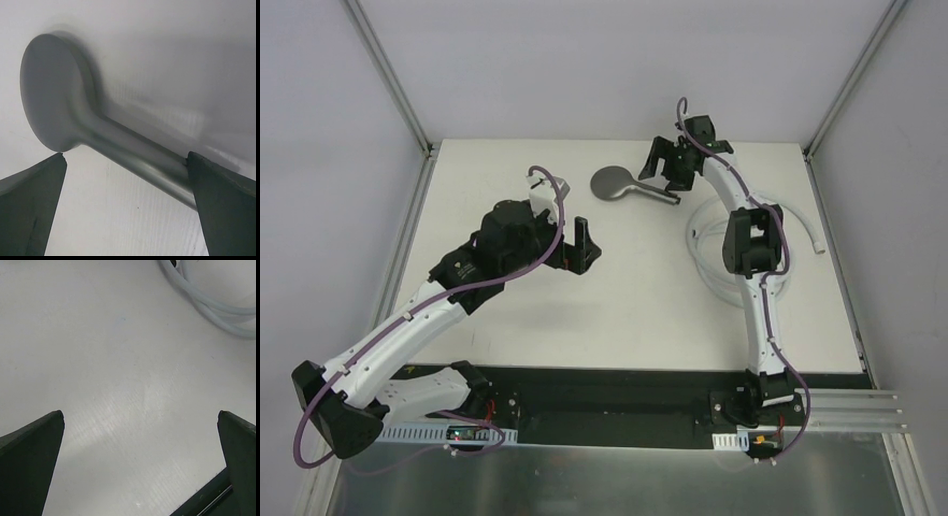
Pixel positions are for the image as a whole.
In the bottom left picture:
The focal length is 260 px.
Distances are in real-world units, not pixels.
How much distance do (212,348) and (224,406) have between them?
4.11 inches

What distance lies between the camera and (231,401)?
0.446 m

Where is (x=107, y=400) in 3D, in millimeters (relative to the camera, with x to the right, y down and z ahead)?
(-32, 19, 395)

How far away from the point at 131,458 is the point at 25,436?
295 mm

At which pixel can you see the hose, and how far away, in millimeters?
(231,300), 489 millimeters

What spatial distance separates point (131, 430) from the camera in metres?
0.395

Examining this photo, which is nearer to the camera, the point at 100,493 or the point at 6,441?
the point at 6,441

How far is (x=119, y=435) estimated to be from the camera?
1.279ft

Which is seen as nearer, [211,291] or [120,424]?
[120,424]

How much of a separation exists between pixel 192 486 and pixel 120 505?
11.5 centimetres

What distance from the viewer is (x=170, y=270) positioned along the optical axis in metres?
0.445

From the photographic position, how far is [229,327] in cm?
45.6

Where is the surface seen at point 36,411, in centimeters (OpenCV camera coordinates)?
(-12.7, 3.2, 37.0)

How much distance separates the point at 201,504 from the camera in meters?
0.400

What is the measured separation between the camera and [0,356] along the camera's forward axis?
1.218ft

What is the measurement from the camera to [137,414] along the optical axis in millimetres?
402

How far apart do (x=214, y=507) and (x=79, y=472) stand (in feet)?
0.710

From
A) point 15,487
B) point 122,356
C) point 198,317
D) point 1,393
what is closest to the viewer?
point 15,487
